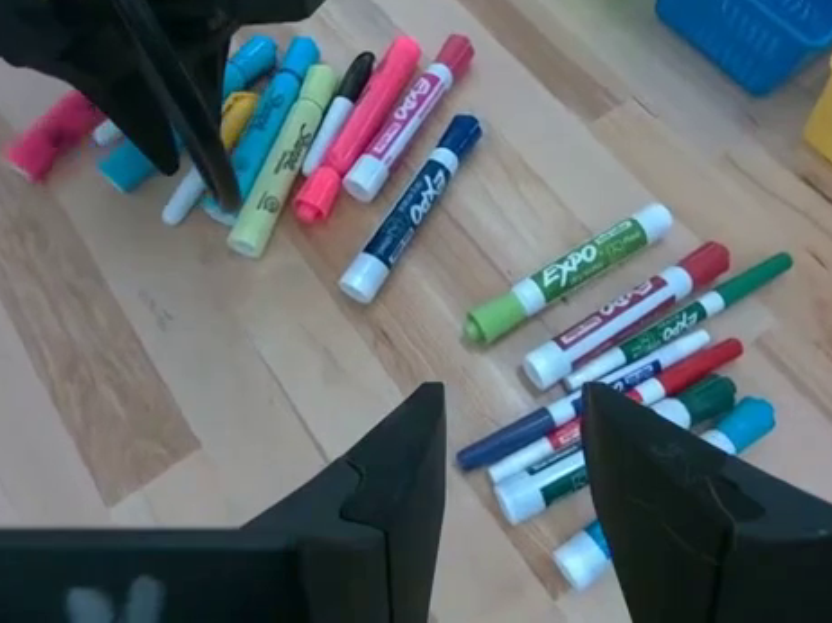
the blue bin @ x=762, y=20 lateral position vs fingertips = right: 14.9 centimeters
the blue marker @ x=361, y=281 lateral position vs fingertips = left: 5.7 centimeters
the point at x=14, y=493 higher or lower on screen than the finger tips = lower
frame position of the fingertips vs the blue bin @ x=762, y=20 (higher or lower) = lower
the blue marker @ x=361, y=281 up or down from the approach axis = down
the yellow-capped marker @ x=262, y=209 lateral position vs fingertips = left: 10.9 centimeters
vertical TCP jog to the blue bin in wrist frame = up: 8.6 centimeters
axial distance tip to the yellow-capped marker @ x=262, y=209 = 19.5 centimeters
